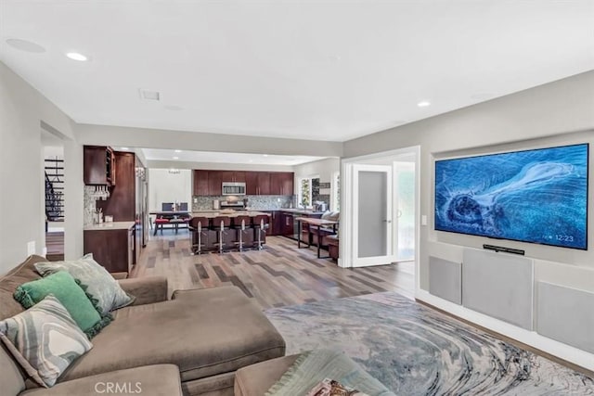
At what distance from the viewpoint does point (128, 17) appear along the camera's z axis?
1818 millimetres

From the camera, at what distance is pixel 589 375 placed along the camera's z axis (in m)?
2.55

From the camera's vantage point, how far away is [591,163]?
8.54 ft

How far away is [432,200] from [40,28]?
13.6 ft

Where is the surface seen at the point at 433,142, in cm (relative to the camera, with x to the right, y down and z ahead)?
(177, -72, 407)

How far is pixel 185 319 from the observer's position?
2.38 meters

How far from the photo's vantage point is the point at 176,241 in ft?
30.9

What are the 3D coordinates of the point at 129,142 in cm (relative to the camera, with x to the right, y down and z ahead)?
(-251, -83, 471)

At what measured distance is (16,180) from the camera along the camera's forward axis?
2.55 metres

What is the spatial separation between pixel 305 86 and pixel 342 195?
341cm

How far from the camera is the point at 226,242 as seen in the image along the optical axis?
26.6 ft

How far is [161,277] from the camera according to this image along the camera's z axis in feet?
10.2

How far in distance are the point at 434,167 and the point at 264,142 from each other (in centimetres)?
280

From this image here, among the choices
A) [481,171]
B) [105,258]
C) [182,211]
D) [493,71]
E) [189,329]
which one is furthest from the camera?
[182,211]

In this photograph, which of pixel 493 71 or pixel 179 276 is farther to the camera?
pixel 179 276

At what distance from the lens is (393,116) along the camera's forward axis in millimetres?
4125

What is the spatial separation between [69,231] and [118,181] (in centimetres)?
214

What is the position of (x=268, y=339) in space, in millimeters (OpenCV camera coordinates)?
(-197, 989, 2189)

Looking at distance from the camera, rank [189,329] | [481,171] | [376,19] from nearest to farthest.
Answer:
[376,19]
[189,329]
[481,171]

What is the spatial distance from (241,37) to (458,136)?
285 centimetres

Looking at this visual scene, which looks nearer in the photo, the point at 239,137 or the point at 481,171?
the point at 481,171

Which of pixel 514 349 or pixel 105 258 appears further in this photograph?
pixel 105 258

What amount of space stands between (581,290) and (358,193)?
153 inches
